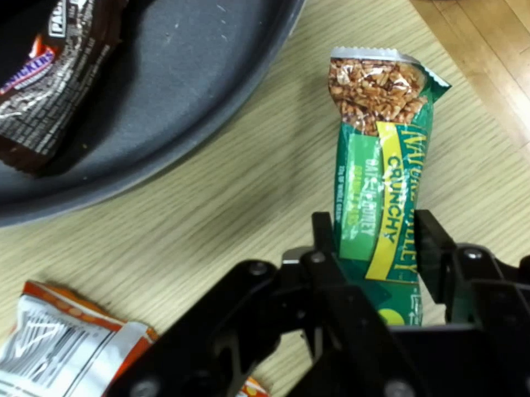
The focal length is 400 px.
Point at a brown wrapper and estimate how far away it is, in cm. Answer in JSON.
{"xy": [16, 135], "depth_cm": 17.3}
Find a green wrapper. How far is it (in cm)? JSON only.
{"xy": [385, 90], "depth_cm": 16.3}
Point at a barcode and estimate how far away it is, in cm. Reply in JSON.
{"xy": [46, 341], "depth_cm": 15.9}
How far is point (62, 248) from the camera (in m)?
0.191
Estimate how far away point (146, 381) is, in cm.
8.1
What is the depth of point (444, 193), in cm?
21.7
